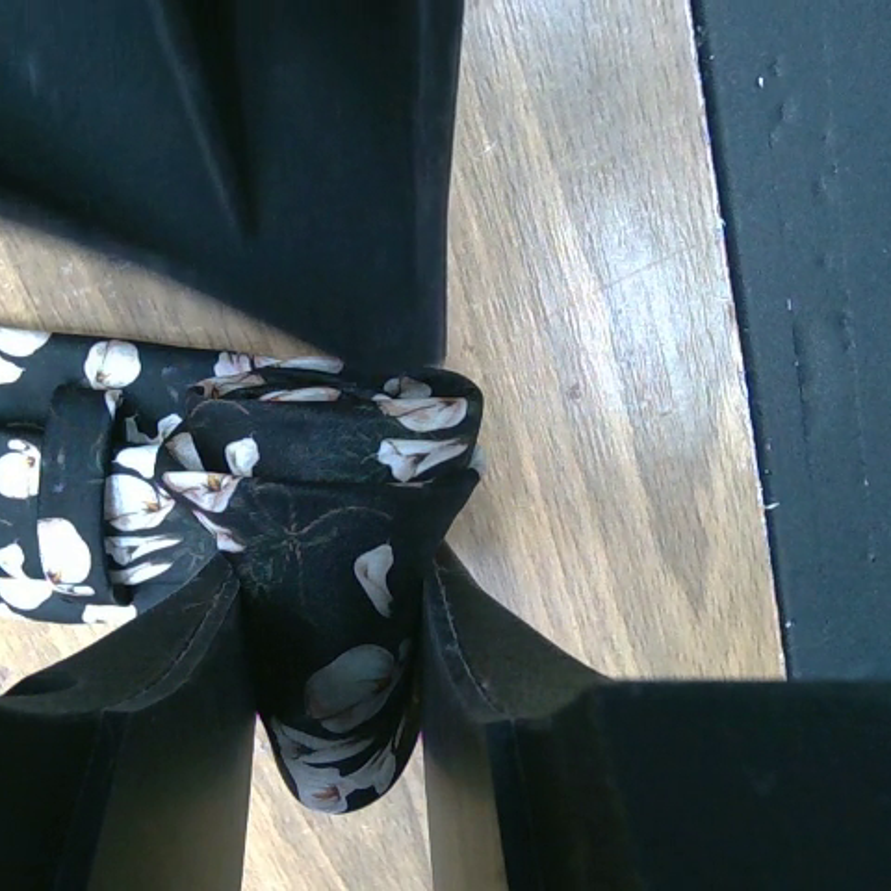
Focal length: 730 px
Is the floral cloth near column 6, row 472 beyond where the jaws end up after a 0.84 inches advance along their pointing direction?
No.
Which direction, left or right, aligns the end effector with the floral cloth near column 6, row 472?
Left, as far as I can tell.
